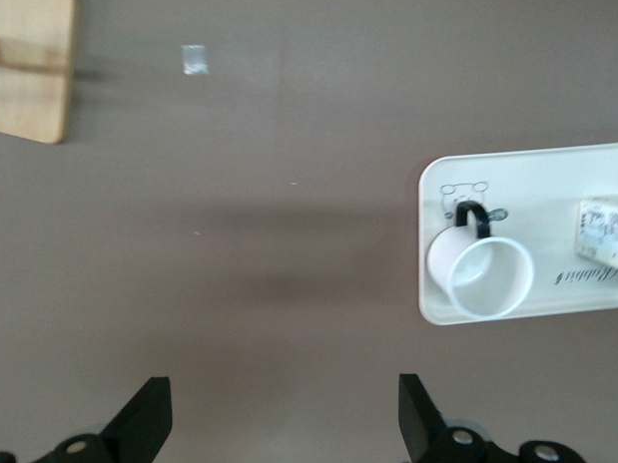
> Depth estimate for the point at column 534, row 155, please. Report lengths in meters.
Its depth is about 0.468 metres.
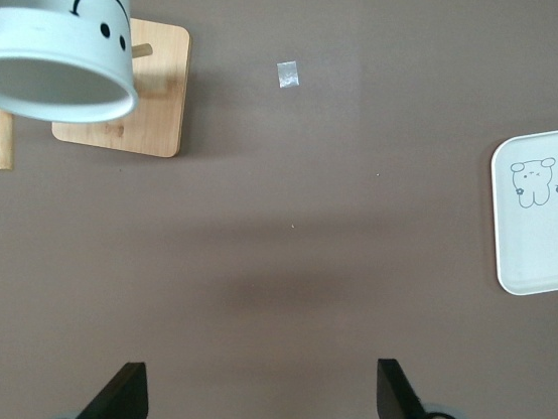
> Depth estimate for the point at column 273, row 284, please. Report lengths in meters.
Its depth is about 0.542 metres.
